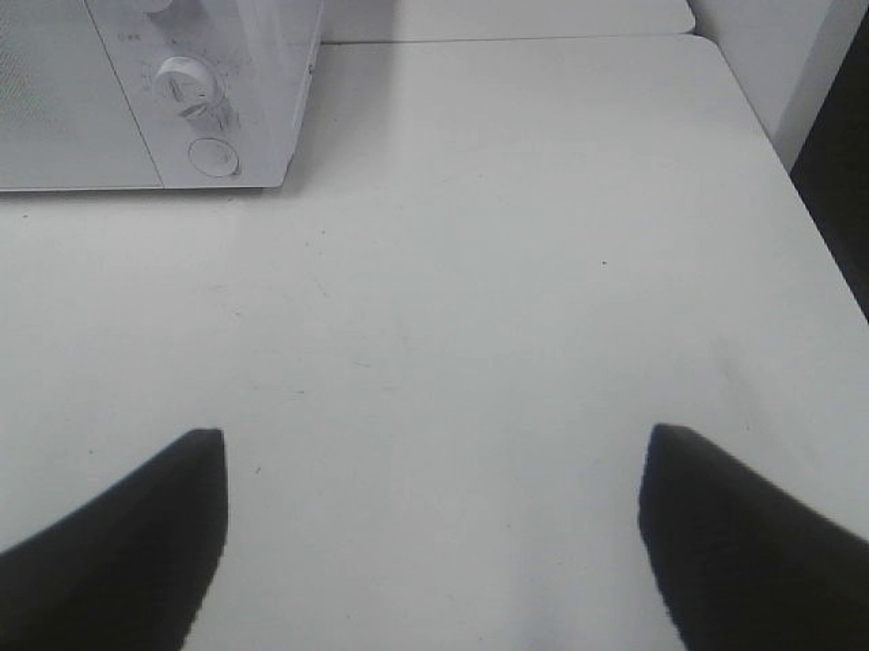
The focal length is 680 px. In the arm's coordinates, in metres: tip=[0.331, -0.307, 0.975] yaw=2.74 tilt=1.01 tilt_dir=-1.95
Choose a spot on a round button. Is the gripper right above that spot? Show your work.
Round button: at (212, 156)
Going straight down, the gripper lands: below the image
Gap right in the image ≈ -0.162 m
Gap up in the image ≈ 0.340 m
Image right, in the arm's axes = (cos(yaw), sin(yaw)) = (cos(2.74), sin(2.74)) = (-0.920, 0.391)
Image up, in the arm's axes = (-sin(yaw), cos(yaw)) = (-0.391, -0.920)
Move = gap right × image right + gap up × image up = -0.162 × (-0.920, 0.391) + 0.340 × (-0.391, -0.920) = (0.016, -0.376) m
Target = tip + move = (0.331, -0.307) + (0.016, -0.376) = (0.347, -0.683) m
Distance to move = √(0.016² + (-0.376)²) = 0.376 m
Lined up (within 0.02 m)? 0.376 ≥ 0.02, so no
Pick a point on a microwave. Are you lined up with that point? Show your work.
Microwave: at (128, 94)
Going straight down, the gripper lands: below the image
Gap right in the image ≈ -0.205 m
Gap up in the image ≈ 0.344 m
Image right, in the arm's axes = (cos(yaw), sin(yaw)) = (cos(2.74), sin(2.74)) = (-0.920, 0.391)
Image up, in the arm's axes = (-sin(yaw), cos(yaw)) = (-0.391, -0.920)
Move = gap right × image right + gap up × image up = -0.205 × (-0.920, 0.391) + 0.344 × (-0.391, -0.920) = (0.054, -0.397) m
Target = tip + move = (0.331, -0.307) + (0.054, -0.397) = (0.385, -0.704) m
Distance to move = √(0.054² + (-0.397)²) = 0.401 m
Lined up (within 0.02 m)? 0.401 ≥ 0.02, so no
